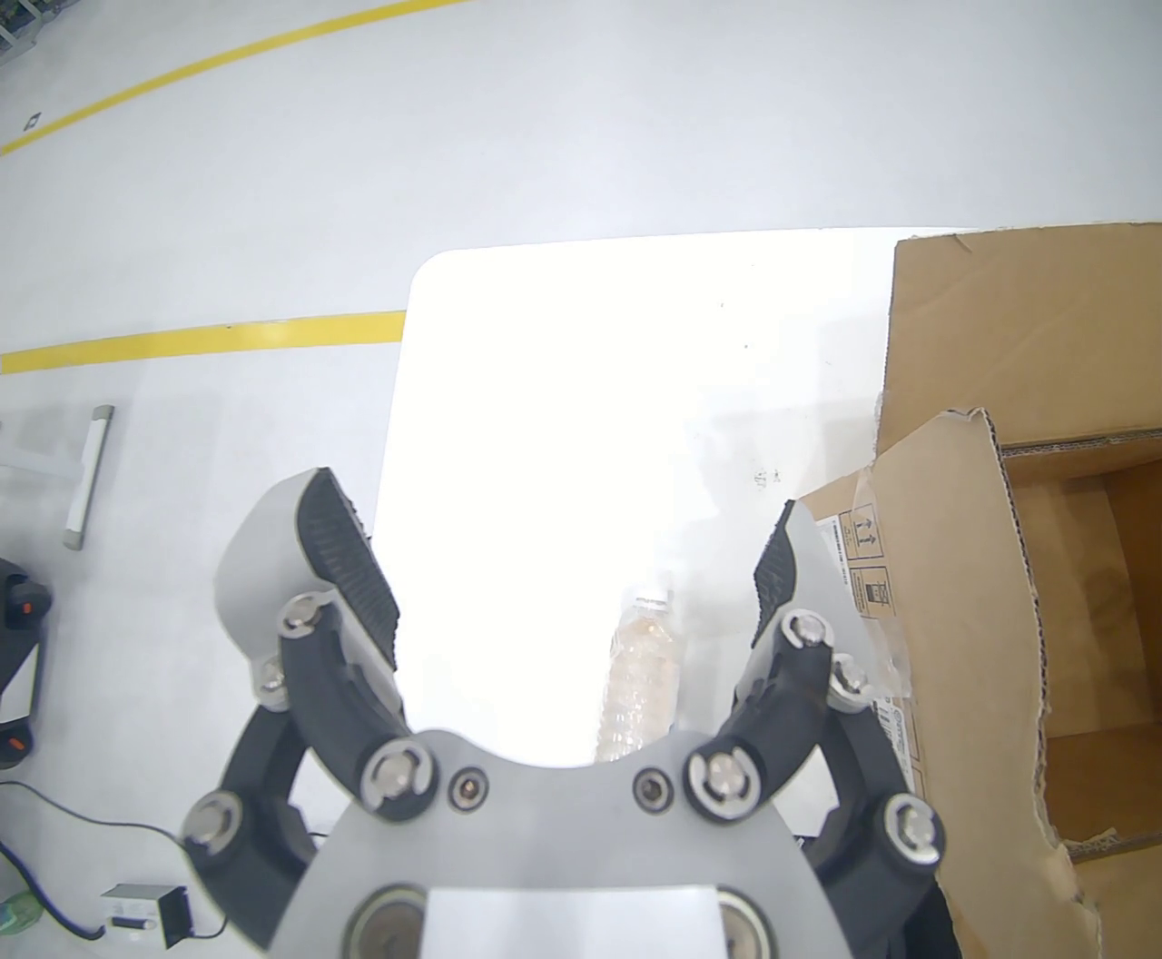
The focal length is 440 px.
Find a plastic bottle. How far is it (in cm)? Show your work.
Position in the image: (639, 707)
Edge pixels: (609, 670), (678, 680)
Size in the image = sqrt((678 - 609)**2 + (680 - 670)**2) = 70 px
Actual size ~ 6.1 cm
Depth = focal length * actual size / size in the image = 440 * 6.1 / 70 = 38.3 cm
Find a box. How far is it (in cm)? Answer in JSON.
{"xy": [986, 514], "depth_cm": 15.8}
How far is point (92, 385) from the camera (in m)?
1.377
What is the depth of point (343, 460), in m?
1.192
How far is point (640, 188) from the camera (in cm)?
125.0
